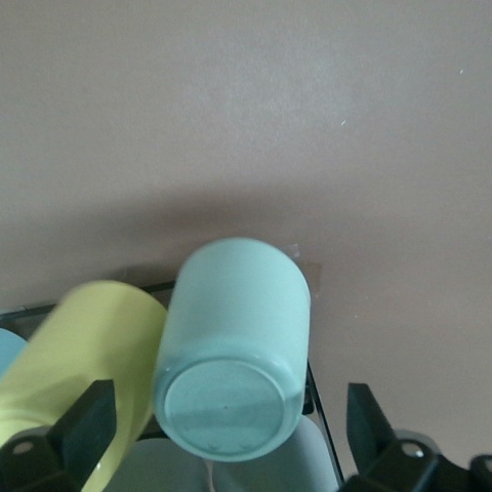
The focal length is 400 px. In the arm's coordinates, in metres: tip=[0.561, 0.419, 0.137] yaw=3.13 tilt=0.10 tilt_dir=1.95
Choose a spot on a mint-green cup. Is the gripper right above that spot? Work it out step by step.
Mint-green cup: at (233, 349)
Spot straight below the gripper: (234, 391)
Gap right in the picture ≈ 0.000 m
Gap up in the picture ≈ 0.023 m
Picture right, in the arm's axes = (cos(yaw), sin(yaw)) = (cos(3.13), sin(3.13)) = (-1.000, 0.012)
Picture up, in the arm's axes = (-sin(yaw), cos(yaw)) = (-0.012, -1.000)
Move = gap right × picture right + gap up × picture up = 0.000 × (-1.000, 0.012) + 0.023 × (-0.012, -1.000) = (0.000, -0.023) m
Target = tip + move = (0.561, 0.419) + (0.000, -0.023) = (0.561, 0.396) m
Distance to move = √(0.000² + (-0.023)²) = 0.023 m
Lined up (within 0.02 m)? 0.023 ≥ 0.02, so no
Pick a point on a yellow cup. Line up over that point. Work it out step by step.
Yellow cup: at (69, 359)
Spot straight below the gripper: (234, 391)
Gap right in the picture ≈ -0.071 m
Gap up in the picture ≈ 0.011 m
Picture right, in the arm's axes = (cos(yaw), sin(yaw)) = (cos(3.13), sin(3.13)) = (-1.000, 0.012)
Picture up, in the arm's axes = (-sin(yaw), cos(yaw)) = (-0.012, -1.000)
Move = gap right × picture right + gap up × picture up = -0.071 × (-1.000, 0.012) + 0.011 × (-0.012, -1.000) = (0.071, -0.012) m
Target = tip + move = (0.561, 0.419) + (0.071, -0.012) = (0.632, 0.407) m
Distance to move = √(0.071² + (-0.012)²) = 0.072 m
Already lined up (within 0.02 m)? 0.072 ≥ 0.02, so no
